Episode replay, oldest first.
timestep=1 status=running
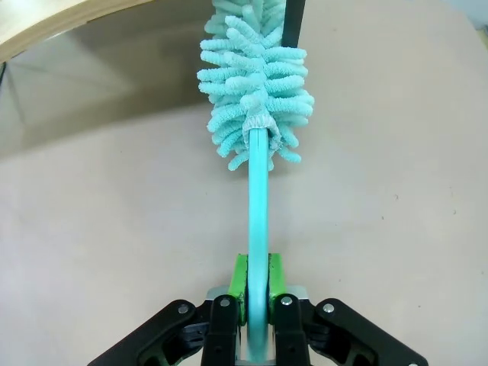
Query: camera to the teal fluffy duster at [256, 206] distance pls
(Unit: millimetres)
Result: ~130 mm
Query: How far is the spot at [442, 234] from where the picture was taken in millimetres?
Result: ~233 mm
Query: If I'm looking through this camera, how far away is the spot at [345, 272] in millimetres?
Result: ~230 mm
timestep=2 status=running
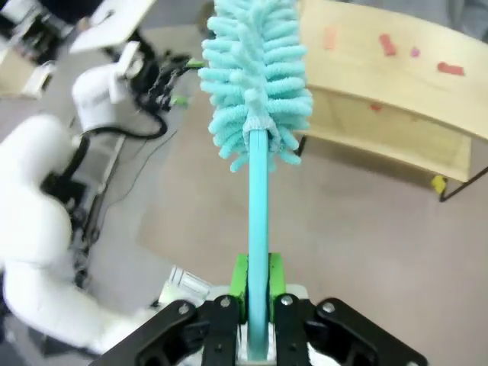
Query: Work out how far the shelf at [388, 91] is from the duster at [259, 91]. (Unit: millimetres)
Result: ~287 mm
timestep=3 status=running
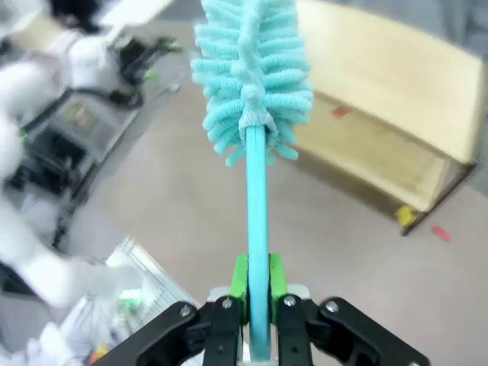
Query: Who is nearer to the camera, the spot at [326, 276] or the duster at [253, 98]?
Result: the duster at [253, 98]
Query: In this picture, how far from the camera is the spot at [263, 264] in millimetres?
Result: ~120 mm
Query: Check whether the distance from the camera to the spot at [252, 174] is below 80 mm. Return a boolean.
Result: false
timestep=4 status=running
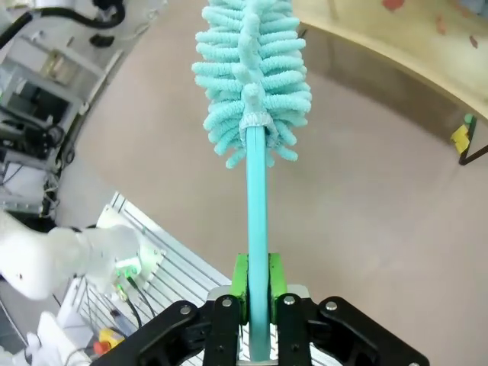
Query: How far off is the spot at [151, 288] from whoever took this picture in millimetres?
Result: ~677 mm
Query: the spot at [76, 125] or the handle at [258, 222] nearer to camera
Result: the handle at [258, 222]
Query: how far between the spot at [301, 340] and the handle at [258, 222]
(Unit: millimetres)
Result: ~57 mm
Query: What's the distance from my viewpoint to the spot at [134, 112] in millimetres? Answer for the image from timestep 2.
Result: ~2169 mm
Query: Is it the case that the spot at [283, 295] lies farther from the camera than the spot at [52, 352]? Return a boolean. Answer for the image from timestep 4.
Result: false
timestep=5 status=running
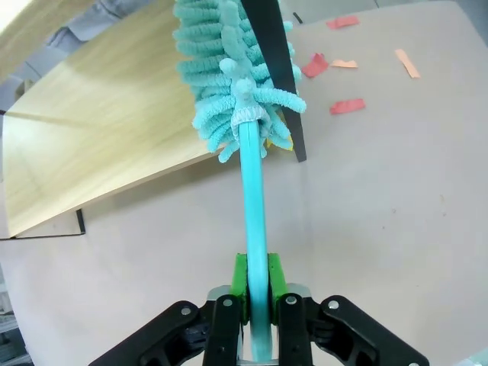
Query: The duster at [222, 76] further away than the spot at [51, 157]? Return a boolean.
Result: false
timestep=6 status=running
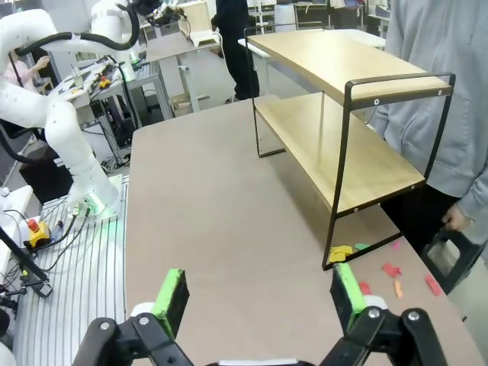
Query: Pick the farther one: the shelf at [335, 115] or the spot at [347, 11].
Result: the spot at [347, 11]
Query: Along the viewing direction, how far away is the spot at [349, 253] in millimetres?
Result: ~514 mm
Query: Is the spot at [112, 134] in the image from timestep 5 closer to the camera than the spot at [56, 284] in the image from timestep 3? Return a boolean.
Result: true
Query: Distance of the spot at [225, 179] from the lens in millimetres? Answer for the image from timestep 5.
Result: ~384 mm
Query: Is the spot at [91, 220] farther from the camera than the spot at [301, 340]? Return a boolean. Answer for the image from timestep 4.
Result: true
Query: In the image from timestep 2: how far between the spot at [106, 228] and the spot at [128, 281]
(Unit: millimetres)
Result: ~480 mm
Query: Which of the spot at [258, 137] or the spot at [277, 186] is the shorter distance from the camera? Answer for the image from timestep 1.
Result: the spot at [258, 137]
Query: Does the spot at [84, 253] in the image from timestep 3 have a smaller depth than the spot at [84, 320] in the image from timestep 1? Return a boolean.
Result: false
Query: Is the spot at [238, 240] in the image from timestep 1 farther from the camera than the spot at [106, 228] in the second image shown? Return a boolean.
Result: false
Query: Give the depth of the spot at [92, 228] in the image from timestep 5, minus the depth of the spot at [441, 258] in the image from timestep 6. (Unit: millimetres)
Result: -790 mm
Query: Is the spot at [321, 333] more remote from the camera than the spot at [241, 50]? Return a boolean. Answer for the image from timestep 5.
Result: false
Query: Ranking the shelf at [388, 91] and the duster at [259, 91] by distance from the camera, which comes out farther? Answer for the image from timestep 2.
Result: the shelf
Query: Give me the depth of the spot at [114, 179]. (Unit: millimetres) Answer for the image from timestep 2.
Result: ~2101 mm
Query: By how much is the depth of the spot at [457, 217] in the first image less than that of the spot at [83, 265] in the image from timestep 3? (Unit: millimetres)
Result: 382 mm
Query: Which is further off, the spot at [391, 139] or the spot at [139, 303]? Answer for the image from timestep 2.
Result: the spot at [139, 303]
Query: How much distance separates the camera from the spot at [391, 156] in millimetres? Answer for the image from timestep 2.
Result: ~476 mm
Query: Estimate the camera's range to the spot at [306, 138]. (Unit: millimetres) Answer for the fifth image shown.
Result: ~361 mm
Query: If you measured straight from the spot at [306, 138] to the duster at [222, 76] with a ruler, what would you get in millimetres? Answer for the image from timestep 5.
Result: ~250 mm
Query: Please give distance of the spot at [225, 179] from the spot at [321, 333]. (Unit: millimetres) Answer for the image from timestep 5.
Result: ~303 mm
